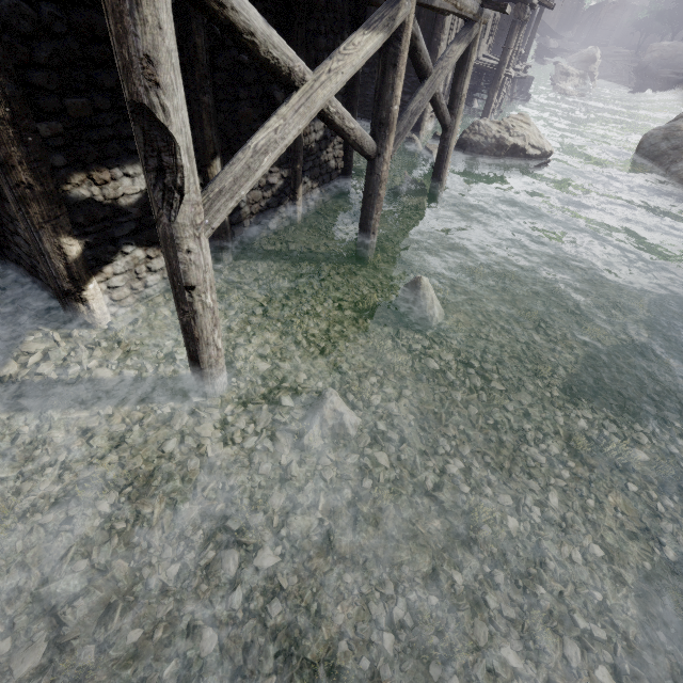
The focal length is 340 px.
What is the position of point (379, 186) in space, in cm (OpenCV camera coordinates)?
(76, -312, 686)

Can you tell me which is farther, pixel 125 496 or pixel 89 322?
pixel 89 322

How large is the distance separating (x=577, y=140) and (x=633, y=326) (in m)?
19.0

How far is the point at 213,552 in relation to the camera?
3510mm

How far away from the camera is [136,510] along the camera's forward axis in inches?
144

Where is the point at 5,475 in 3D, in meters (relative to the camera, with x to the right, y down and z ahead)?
(-3.62, 1.44, 3.68)

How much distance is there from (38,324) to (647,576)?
8597 millimetres

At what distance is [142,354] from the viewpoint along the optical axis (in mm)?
5051

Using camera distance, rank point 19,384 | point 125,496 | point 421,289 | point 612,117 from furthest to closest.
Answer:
point 612,117 > point 421,289 > point 19,384 > point 125,496

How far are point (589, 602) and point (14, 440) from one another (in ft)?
21.9

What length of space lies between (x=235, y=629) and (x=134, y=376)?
132 inches

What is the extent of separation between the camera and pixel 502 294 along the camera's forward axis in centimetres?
789

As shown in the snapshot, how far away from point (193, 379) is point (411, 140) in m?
13.0

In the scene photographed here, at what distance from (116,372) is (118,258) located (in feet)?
5.71

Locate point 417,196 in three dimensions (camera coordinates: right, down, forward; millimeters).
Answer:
(2384, -4519, 10672)

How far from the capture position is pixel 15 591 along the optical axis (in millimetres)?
3059

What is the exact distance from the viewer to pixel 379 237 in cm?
883

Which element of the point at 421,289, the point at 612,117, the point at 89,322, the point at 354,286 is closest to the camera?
the point at 89,322

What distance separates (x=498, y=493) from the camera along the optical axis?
175 inches

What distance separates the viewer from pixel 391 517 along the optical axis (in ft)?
13.3

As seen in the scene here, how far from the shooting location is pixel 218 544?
3.57m

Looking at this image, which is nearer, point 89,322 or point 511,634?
point 511,634

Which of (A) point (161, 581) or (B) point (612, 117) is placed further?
(B) point (612, 117)
